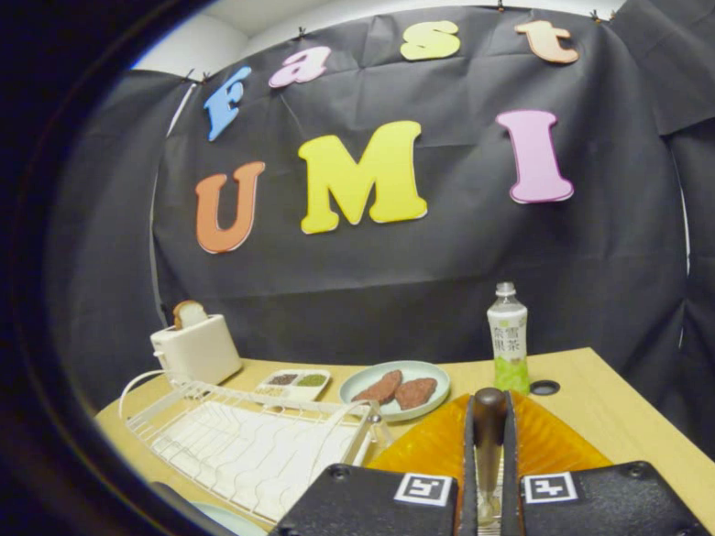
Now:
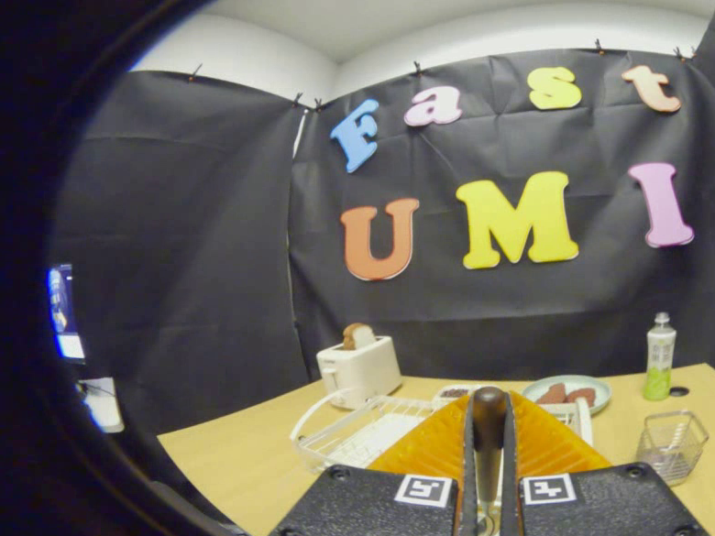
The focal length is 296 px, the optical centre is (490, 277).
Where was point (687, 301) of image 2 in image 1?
[565, 271]
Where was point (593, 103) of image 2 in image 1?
[472, 53]
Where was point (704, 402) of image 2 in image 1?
[576, 399]
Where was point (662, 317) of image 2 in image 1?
[505, 289]
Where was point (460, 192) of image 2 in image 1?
[302, 150]
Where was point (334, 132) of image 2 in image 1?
[207, 102]
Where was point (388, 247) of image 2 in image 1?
[232, 216]
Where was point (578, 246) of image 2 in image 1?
[427, 202]
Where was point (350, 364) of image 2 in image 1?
[173, 345]
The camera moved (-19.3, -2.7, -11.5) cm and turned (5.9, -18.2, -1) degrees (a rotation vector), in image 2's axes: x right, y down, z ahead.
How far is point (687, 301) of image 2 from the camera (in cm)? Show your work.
Match in image 1: (565, 271)
Lens distortion: too large to triangulate
Estimated depth ≈ 74.4 cm
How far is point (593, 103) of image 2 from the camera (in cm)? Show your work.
Match in image 1: (472, 53)
Lens distortion: too large to triangulate
Estimated depth ≈ 83.0 cm
